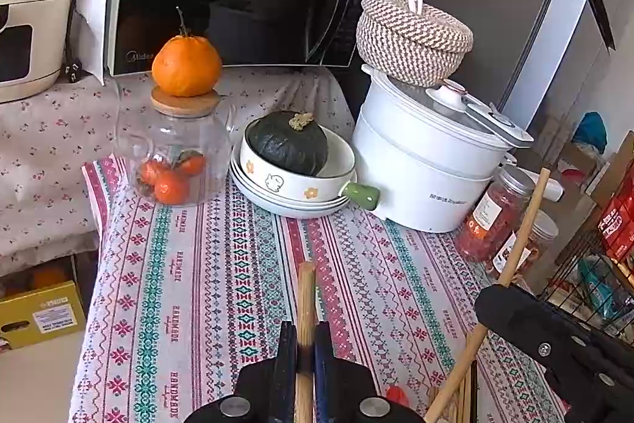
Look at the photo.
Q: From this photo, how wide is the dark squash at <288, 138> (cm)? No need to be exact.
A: 10
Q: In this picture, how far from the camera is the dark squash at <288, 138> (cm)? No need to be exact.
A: 43
